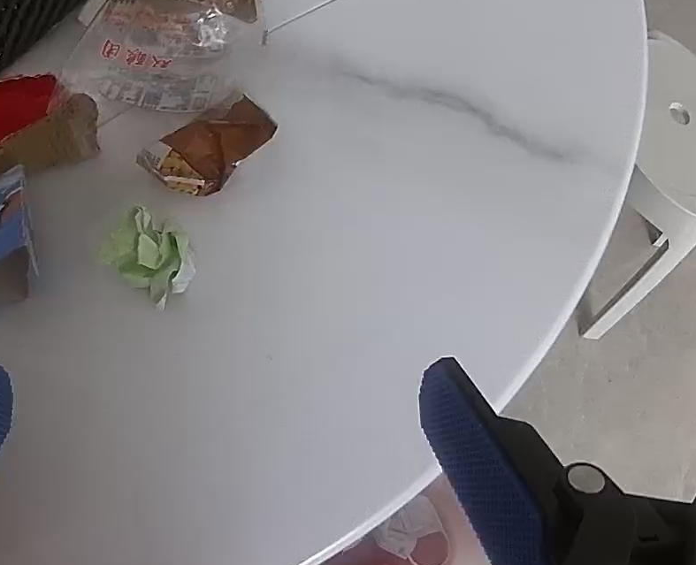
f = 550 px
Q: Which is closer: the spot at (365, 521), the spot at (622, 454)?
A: The spot at (365, 521)
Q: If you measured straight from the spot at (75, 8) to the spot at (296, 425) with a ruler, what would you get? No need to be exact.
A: 29 cm
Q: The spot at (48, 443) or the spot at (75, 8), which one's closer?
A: The spot at (48, 443)
